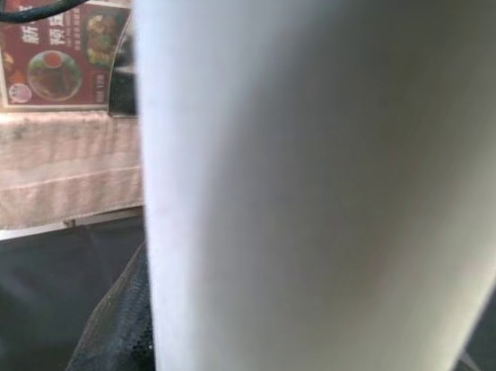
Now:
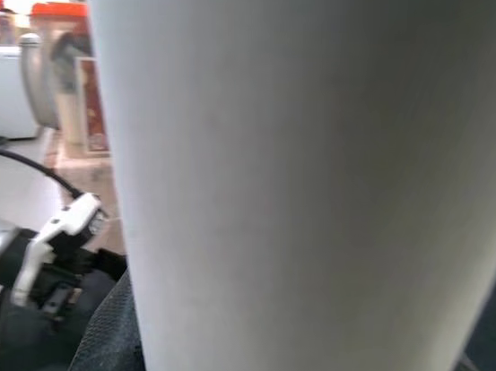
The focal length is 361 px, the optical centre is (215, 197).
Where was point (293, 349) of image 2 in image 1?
out of view
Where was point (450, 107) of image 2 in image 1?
out of view
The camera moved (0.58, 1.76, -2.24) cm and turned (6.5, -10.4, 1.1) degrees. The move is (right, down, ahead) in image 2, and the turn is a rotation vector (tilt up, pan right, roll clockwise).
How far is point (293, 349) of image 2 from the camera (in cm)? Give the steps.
Same point in image 1: out of view, so can't triangulate
Depth ≈ 5.5 cm
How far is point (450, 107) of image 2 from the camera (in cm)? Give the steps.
Same point in image 1: out of view, so can't triangulate
Depth ≈ 3.9 cm
